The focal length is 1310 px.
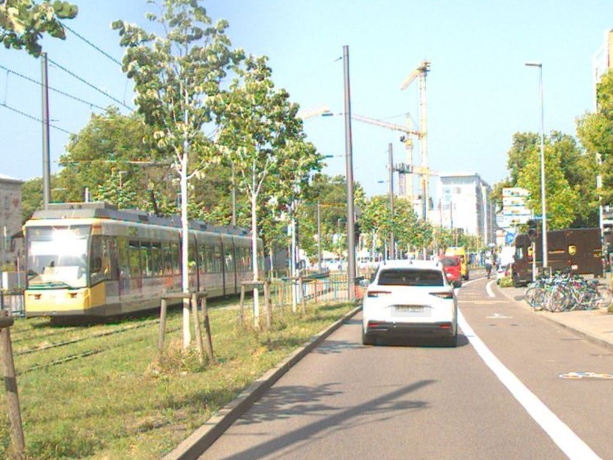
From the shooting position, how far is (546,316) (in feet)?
121

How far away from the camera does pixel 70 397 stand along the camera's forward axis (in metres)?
16.6

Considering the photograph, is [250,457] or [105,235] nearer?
[250,457]

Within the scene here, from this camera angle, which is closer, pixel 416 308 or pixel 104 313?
pixel 416 308

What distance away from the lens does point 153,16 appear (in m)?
19.2

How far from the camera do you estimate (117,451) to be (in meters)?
10.1

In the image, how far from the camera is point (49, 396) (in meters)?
16.8

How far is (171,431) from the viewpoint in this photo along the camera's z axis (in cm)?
1167

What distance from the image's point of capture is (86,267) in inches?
1566

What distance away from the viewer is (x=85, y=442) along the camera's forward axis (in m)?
10.4

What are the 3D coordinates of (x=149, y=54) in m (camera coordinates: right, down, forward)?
(-2.21, -2.37, 18.95)

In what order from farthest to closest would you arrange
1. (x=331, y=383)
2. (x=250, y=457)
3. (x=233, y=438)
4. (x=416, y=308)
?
1. (x=416, y=308)
2. (x=331, y=383)
3. (x=233, y=438)
4. (x=250, y=457)

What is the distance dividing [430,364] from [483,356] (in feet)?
8.75

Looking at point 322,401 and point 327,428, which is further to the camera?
point 322,401

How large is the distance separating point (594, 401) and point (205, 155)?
7205 mm

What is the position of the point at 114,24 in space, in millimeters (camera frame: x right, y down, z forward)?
(-2685, -2748, 18817)

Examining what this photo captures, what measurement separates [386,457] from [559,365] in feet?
33.4

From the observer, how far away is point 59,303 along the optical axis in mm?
38469

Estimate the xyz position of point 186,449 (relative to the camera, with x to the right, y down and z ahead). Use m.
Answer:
(-0.93, 1.62, 10.24)

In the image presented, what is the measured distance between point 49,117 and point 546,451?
44.9 meters

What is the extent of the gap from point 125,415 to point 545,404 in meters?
4.61

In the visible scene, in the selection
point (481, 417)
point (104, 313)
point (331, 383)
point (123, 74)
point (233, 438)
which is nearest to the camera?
point (233, 438)

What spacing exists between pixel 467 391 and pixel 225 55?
21.0ft
